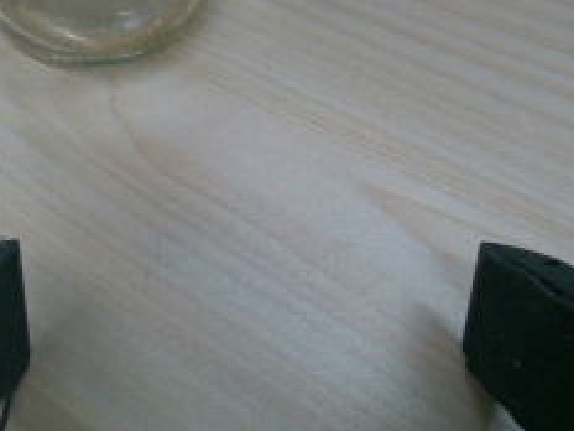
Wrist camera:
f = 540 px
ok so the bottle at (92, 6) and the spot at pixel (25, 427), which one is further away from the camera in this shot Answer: The bottle at (92, 6), by depth.
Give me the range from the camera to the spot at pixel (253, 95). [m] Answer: About 0.131m.
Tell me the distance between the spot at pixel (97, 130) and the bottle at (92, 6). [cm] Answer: They're about 2.7cm apart.
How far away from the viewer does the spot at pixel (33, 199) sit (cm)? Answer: It's 10.8cm away.
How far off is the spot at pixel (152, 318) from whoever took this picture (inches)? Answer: It's roughly 3.9in from the lens.
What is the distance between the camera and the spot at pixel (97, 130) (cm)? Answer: Around 12.0cm.
